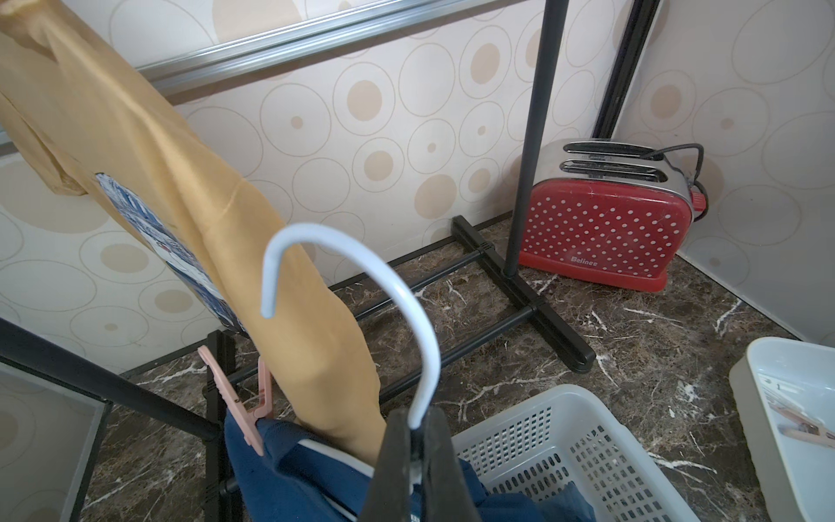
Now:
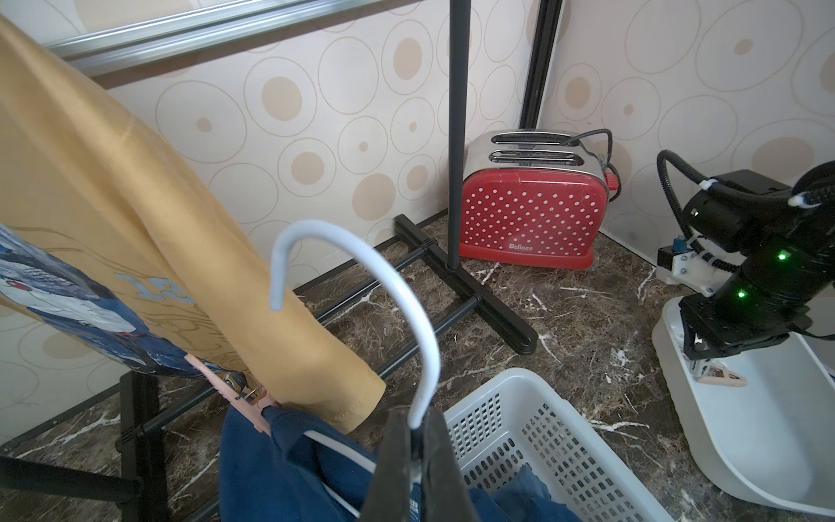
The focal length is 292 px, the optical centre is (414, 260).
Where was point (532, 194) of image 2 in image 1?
[604, 208]
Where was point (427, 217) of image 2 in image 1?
[484, 220]
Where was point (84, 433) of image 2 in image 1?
[177, 376]
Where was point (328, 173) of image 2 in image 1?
[396, 171]
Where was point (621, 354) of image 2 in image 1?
[690, 389]
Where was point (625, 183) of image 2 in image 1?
[713, 203]
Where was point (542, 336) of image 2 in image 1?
[599, 356]
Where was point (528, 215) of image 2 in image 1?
[597, 230]
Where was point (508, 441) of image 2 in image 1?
[553, 456]
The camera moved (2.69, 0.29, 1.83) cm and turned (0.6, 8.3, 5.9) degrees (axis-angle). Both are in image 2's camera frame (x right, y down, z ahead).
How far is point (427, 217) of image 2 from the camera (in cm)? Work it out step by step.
Same point in image 1: (484, 220)
Lens distortion: small
Corrected for the turn = (484, 220) rotated by (-0.6, -8.3, -5.9) degrees = (436, 219)
Shift in x = 436 - 427 = 9 px, too small to triangulate
Estimated depth ≈ 76.3 cm
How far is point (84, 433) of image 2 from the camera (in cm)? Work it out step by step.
Same point in image 1: (177, 376)
Lens distortion: small, but non-square pixels can throw off triangulation
Estimated depth ≈ 47.2 cm
